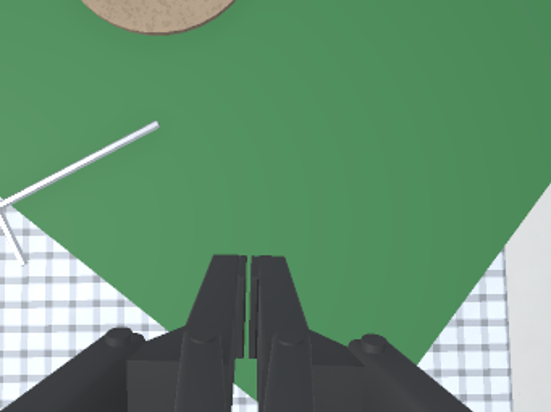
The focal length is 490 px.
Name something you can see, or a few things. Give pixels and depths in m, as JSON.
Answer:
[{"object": "hex key", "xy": [57, 176], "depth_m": 0.220}]

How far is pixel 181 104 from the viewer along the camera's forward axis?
0.225 m

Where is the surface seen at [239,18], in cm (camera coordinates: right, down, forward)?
(-1.7, -8.9, 22.6)

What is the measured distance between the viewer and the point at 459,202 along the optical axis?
23.1cm

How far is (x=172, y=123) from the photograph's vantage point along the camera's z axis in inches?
8.87

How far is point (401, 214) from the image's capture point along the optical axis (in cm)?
23.0

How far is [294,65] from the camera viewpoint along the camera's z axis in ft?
0.746

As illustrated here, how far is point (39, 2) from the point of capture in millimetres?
223

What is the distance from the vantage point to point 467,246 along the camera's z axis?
0.757 feet

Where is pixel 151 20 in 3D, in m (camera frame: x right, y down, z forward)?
(-0.058, -0.087, 0.221)

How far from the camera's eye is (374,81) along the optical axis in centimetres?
22.9

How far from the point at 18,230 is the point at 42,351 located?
5.7 centimetres
